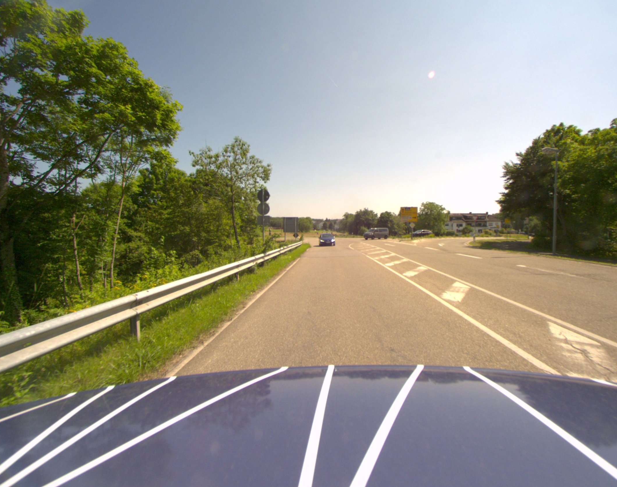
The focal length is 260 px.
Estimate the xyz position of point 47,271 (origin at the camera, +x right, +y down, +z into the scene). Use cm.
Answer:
(-882, 95, 991)

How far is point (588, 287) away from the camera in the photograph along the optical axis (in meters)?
6.53

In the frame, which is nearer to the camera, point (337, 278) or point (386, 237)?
point (337, 278)

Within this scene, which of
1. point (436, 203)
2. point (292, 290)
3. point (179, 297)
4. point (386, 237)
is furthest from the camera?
point (436, 203)

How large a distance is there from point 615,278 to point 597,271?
1.79 m

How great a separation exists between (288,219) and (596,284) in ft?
101

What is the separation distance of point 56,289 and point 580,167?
2768 cm

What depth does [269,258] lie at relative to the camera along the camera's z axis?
1184cm

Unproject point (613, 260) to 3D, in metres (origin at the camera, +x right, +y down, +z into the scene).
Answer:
(19.07, 1.06, 14.83)

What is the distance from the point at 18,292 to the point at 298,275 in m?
8.37

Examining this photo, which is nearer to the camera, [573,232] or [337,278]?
[337,278]

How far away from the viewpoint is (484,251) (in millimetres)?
18378

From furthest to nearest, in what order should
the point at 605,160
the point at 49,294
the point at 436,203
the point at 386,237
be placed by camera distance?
the point at 436,203 → the point at 386,237 → the point at 605,160 → the point at 49,294

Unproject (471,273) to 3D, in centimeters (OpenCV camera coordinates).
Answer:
(596, 111, 913)

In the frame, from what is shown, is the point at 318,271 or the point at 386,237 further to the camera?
the point at 386,237

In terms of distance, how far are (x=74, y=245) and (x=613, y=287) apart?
17384mm

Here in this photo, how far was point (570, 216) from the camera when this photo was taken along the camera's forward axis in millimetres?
21977

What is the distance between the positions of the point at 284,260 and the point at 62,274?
8.60 meters

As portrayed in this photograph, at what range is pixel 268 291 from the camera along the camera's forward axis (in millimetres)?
7787

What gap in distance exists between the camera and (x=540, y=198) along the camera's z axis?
2193 cm

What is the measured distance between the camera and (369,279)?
9.01 metres

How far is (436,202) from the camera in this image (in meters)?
75.3

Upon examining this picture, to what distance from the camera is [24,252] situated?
8736 millimetres
